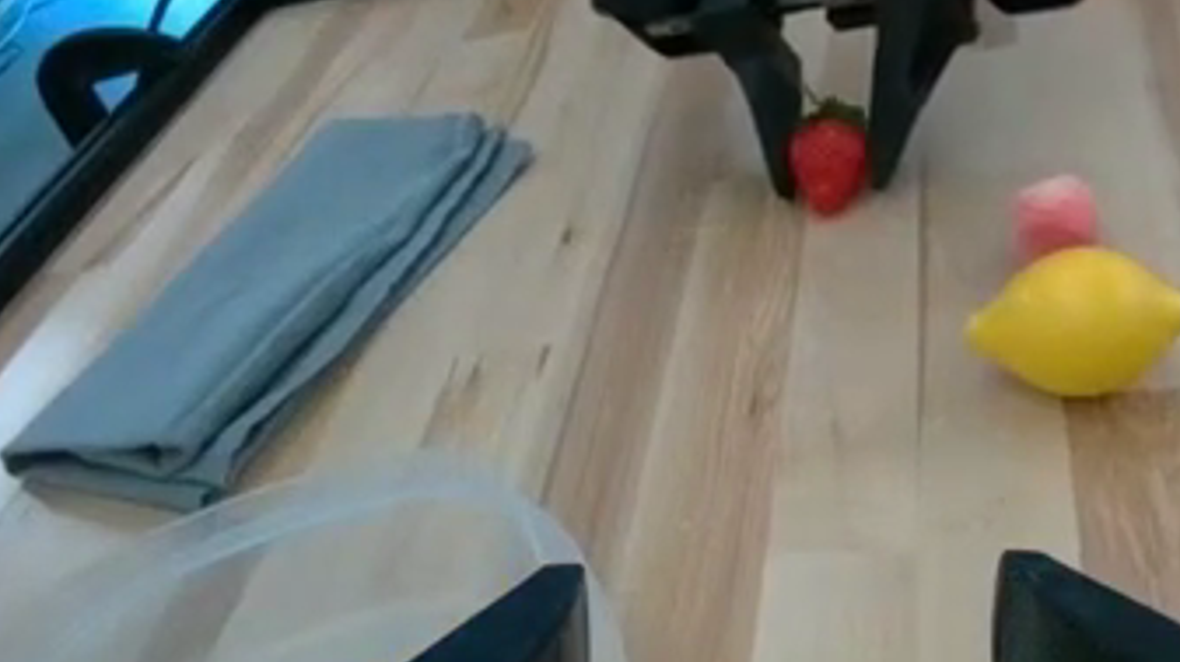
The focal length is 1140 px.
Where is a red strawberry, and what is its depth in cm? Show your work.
Location: (828, 155)
Edges: (828, 99), (828, 215)
Size in the image = 215 - 99 = 116 px
Physical size ≈ 4.7 cm
Depth = focal length × physical size / size in the image = 1140 × 4.7 / 116 = 46.2 cm
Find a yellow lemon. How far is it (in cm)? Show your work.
Location: (1083, 316)
Edges: (1022, 381), (1139, 264)
Size in the image = √((1139 - 1022)² + (381 - 264)²) = 165 px
Physical size ≈ 4.7 cm
Depth = focal length × physical size / size in the image = 1140 × 4.7 / 165 = 32.5 cm
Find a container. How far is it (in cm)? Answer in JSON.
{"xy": [204, 642], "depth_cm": 36.4}
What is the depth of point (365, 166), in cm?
54.1
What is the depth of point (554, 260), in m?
0.473
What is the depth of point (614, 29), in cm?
62.5
